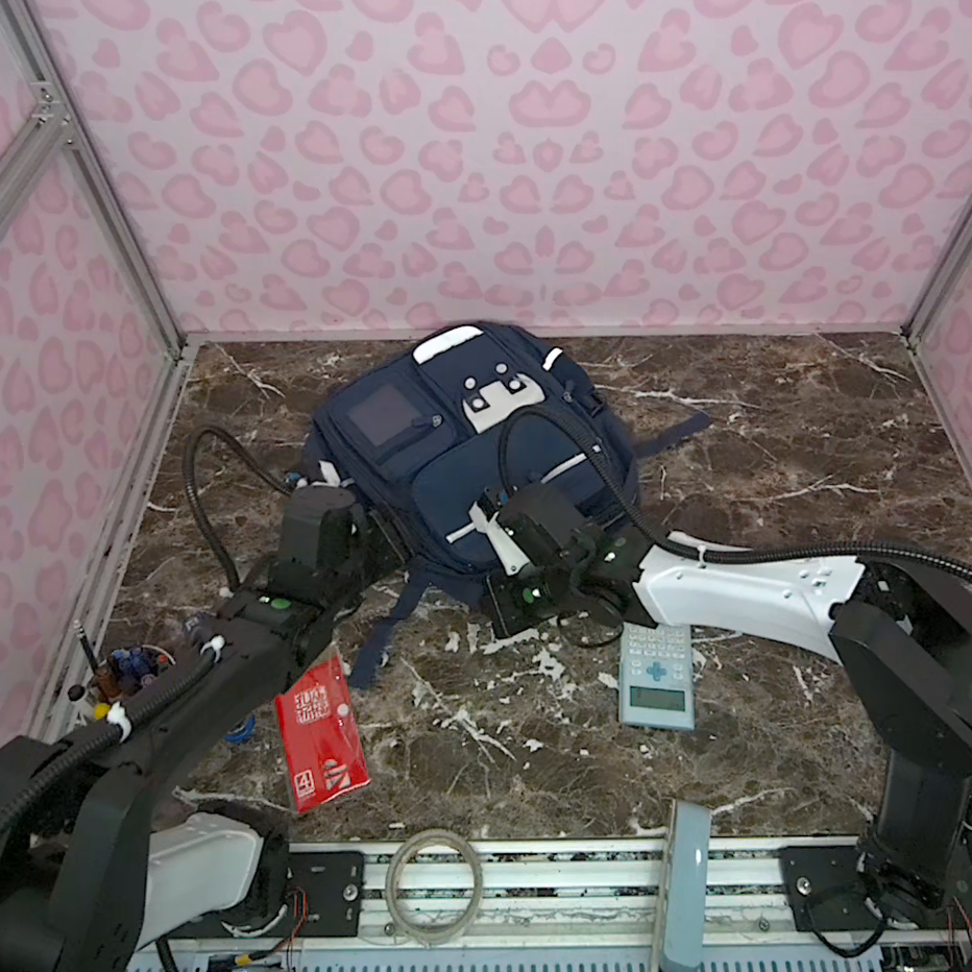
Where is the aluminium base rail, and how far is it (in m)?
(534, 891), 0.761 m
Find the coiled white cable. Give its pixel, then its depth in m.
(390, 876), 0.739 m
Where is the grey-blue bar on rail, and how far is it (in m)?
(691, 823), 0.756 m
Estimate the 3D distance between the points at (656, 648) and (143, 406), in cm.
84.2
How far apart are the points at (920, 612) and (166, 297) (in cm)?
109.4
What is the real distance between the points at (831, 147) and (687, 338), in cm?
34.0
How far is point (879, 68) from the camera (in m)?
0.95
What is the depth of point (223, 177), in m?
1.06
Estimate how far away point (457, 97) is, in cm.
97.5
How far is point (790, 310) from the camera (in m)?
1.25
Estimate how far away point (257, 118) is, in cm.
99.0
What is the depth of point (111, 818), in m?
0.42
